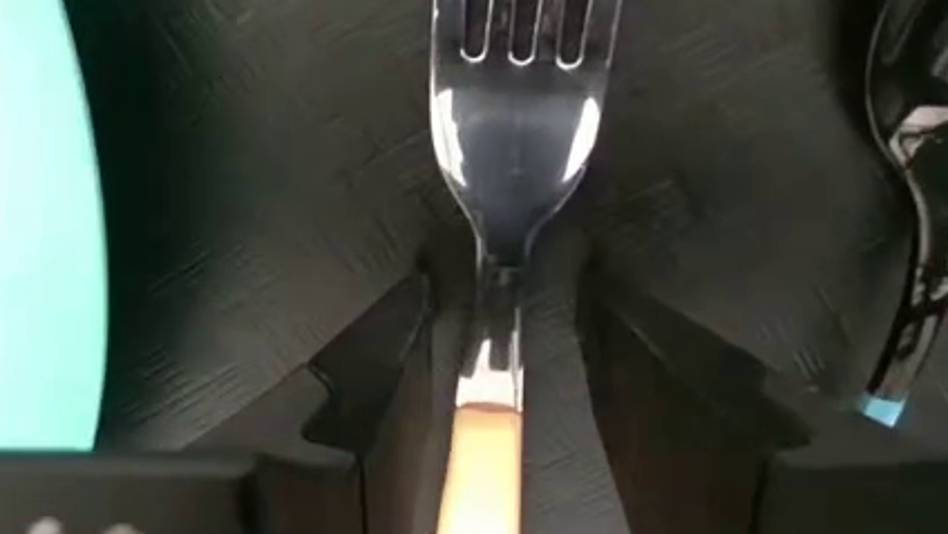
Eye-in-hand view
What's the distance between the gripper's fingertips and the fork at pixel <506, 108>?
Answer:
1.3 in
